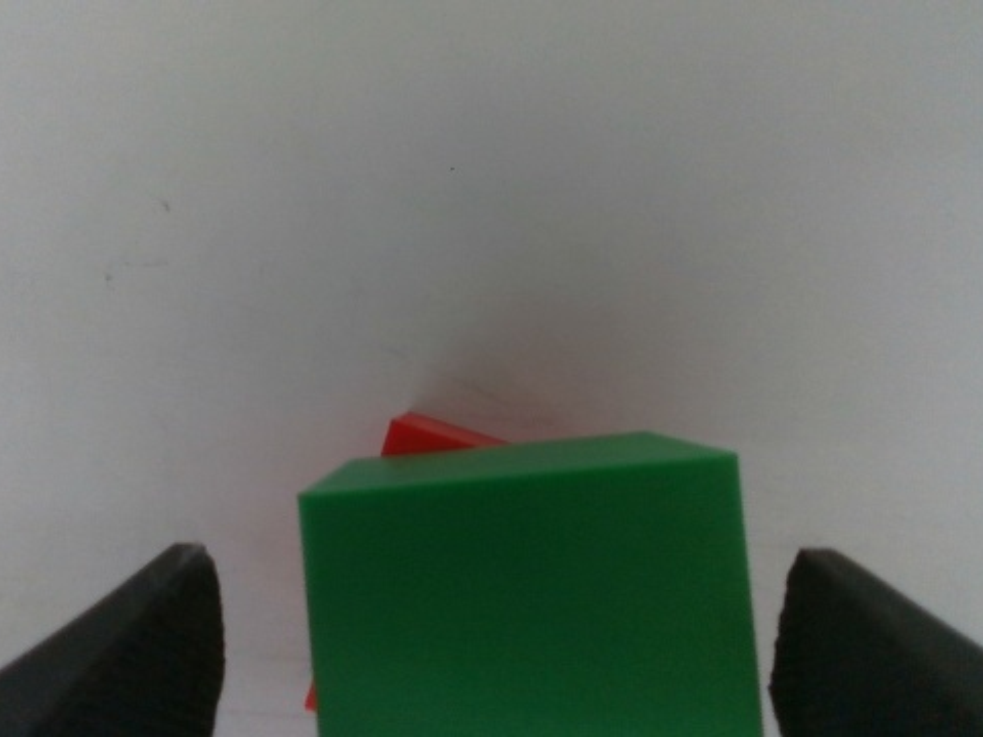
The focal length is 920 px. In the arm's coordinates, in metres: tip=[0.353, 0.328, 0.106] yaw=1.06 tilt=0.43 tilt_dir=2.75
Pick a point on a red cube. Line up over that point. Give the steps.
Red cube: pixel (445, 435)
Going straight down, the gripper lands at: (498, 614)
Offset right in the image: about -0.012 m
Offset up in the image: about 0.023 m
Image right, in the arm's axes = (cos(yaw), sin(yaw)) = (cos(1.06), sin(1.06)) = (0.489, 0.872)
Image up, in the arm's axes = (-sin(yaw), cos(yaw)) = (-0.872, 0.489)
Move = offset right * image right + offset up * image up = -0.012 * (0.489, 0.872) + 0.023 * (-0.872, 0.489) = (-0.026, 0.001) m
Target = tip + move = (0.353, 0.328) + (-0.026, 0.001) = (0.327, 0.329) m
Length of the move = sqrt((-0.026)^2 + 0.001^2) = 0.026 m
Lined up before moving (within 0.02 m)? 0.026 >= 0.02, so no
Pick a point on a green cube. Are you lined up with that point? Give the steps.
Green cube: pixel (531, 594)
Going straight down, the gripper lands at: (498, 614)
Offset right in the image: about 0.003 m
Offset up in the image: about 0.004 m
Image right, in the arm's axes = (cos(yaw), sin(yaw)) = (cos(1.06), sin(1.06)) = (0.489, 0.872)
Image up, in the arm's axes = (-sin(yaw), cos(yaw)) = (-0.872, 0.489)
Move = offset right * image right + offset up * image up = 0.003 * (0.489, 0.872) + 0.004 * (-0.872, 0.489) = (-0.002, 0.005) m
Target = tip + move = (0.353, 0.328) + (-0.002, 0.005) = (0.351, 0.333) m
Length of the move = sqrt((-0.002)^2 + 0.005^2) = 0.005 m
Lined up (within 0.02 m)? 0.005 < 0.02, so yes
